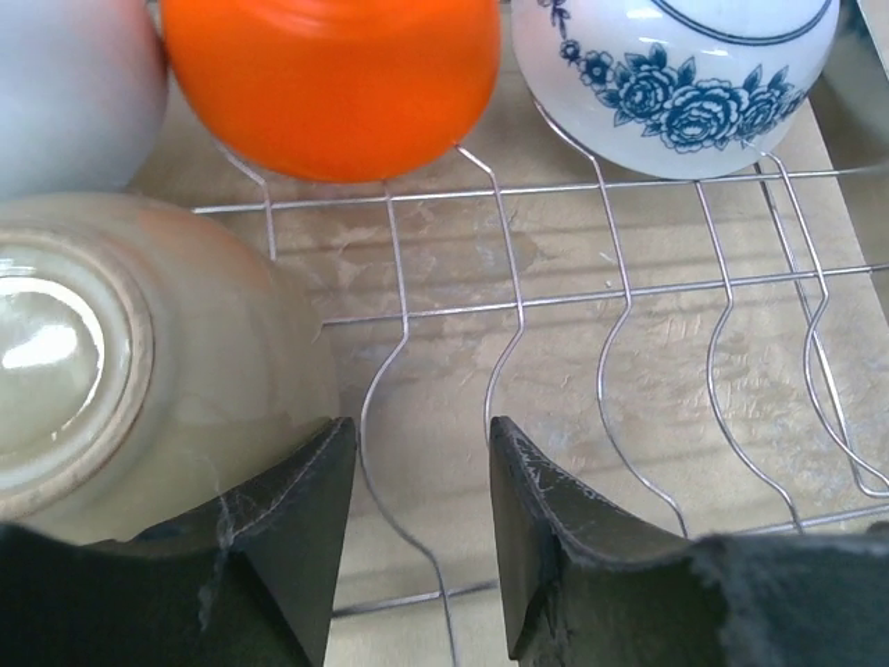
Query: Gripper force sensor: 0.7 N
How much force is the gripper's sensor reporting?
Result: 0.7 N
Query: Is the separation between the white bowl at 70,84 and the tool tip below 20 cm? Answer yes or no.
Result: Yes
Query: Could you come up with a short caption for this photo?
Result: Robot gripper over drying dishes
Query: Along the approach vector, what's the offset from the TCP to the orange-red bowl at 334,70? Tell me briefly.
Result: To be level with the orange-red bowl at 334,70, the gripper must still advance 7.6 cm.
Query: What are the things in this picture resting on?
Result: They are resting on a metal wire rack above a beige surface.
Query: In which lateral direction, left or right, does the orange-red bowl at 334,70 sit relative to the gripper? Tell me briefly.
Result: With respect to the fingers, the orange-red bowl at 334,70 is located on the left.
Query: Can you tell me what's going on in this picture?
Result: A dark two-fingered gripper reaches over a wire rack holding several upturned bowl-like dishes, including a tan one, a bright orange one and a white one with blue flowers.
